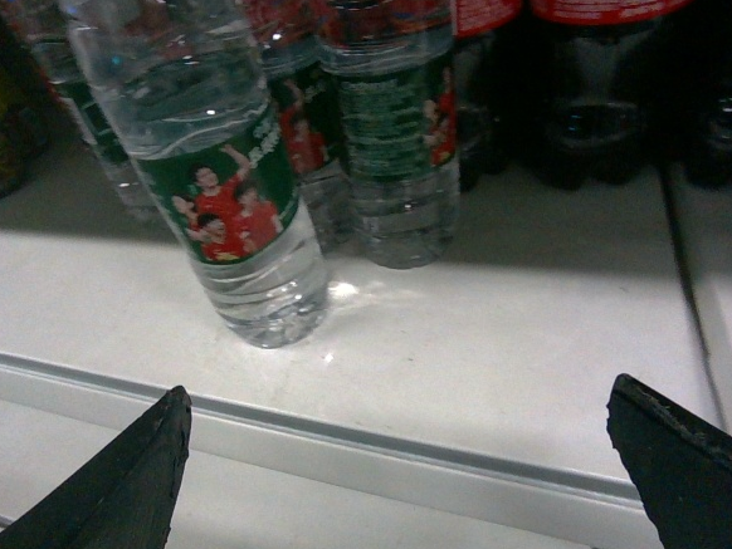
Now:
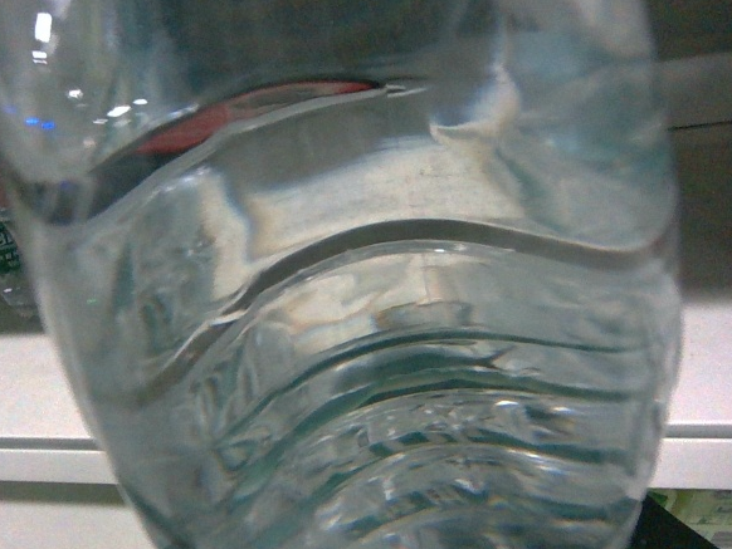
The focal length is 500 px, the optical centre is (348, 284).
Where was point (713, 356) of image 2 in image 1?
out of view
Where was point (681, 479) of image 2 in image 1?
out of view
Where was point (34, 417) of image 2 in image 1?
[156, 354]
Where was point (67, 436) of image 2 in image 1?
[198, 388]
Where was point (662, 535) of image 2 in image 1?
on the gripper
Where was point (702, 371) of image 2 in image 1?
out of view
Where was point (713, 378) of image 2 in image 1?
out of view
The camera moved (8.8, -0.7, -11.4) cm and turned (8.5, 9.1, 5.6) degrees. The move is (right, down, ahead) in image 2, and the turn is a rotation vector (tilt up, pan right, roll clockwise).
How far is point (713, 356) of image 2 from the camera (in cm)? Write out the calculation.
Match in image 1: out of view, so can't triangulate
Depth ≈ 28.9 cm
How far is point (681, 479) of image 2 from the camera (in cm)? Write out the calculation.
Match in image 1: out of view, so can't triangulate
Depth ≈ 26.1 cm
